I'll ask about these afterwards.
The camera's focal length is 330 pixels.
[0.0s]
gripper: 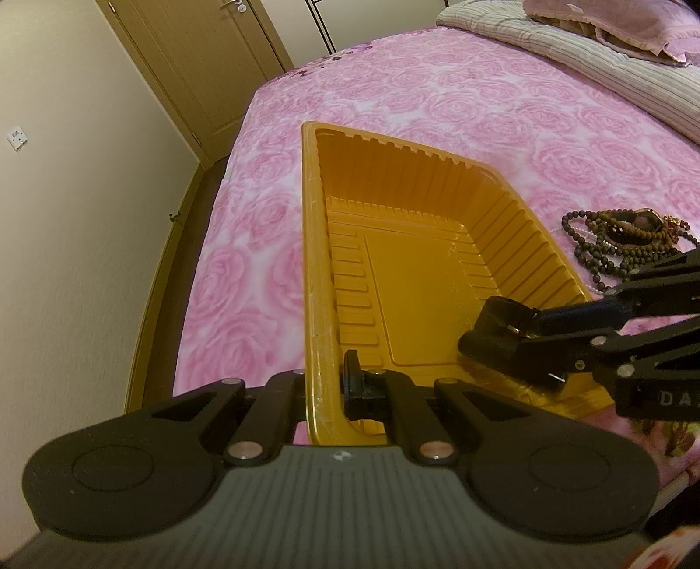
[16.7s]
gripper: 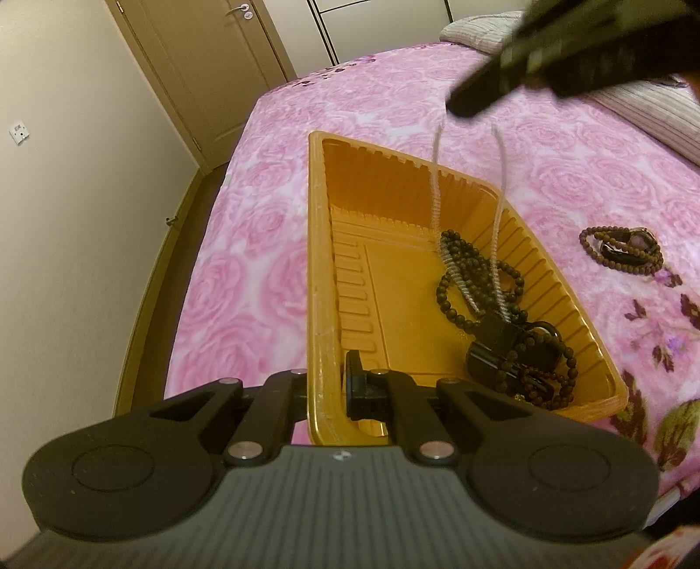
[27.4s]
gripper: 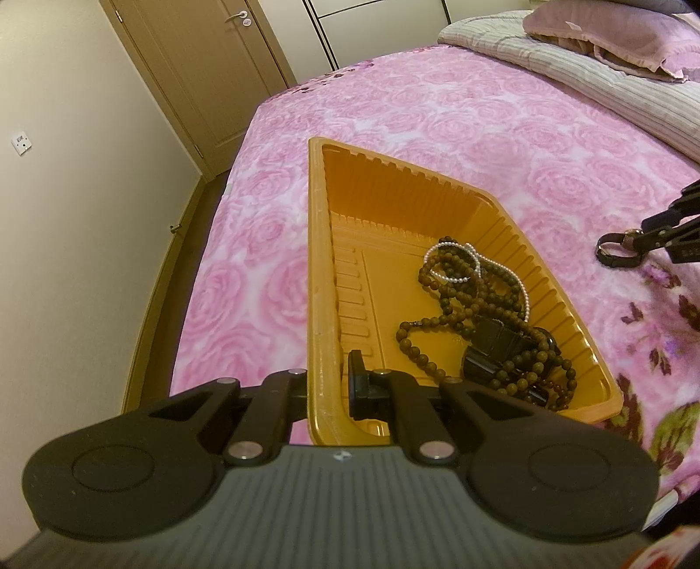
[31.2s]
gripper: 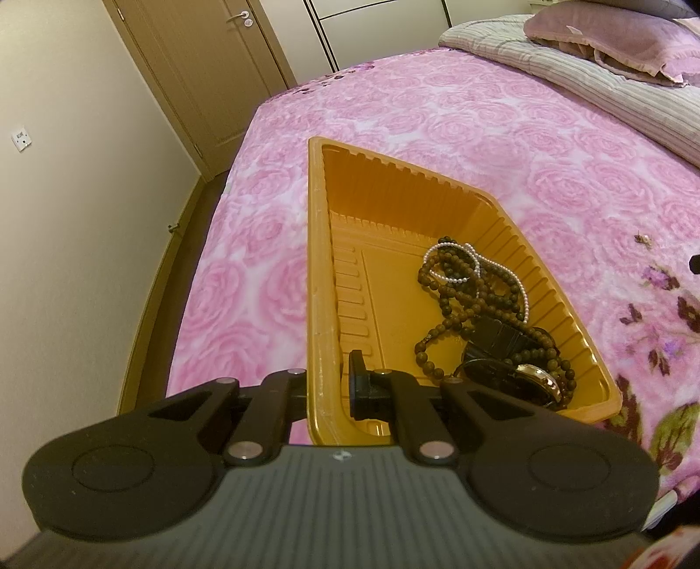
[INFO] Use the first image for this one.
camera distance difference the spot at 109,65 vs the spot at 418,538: 118 centimeters
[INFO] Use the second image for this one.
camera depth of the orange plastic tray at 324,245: 17 centimeters
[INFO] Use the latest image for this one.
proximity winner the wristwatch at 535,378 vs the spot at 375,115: the wristwatch at 535,378
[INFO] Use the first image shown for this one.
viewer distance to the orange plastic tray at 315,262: 15 centimeters
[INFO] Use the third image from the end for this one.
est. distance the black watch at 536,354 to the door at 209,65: 224 centimeters
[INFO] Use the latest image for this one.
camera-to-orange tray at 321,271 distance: 15 centimeters
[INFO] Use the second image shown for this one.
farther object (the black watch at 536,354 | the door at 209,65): the door
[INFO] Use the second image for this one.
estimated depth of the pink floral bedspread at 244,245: 42 centimeters
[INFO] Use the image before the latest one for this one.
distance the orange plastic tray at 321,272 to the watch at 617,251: 32 centimeters
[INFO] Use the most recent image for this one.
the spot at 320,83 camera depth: 104 centimeters
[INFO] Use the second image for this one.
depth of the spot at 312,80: 100 centimeters
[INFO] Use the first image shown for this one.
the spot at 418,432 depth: 6 centimeters
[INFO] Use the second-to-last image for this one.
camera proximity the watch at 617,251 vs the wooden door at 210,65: the watch
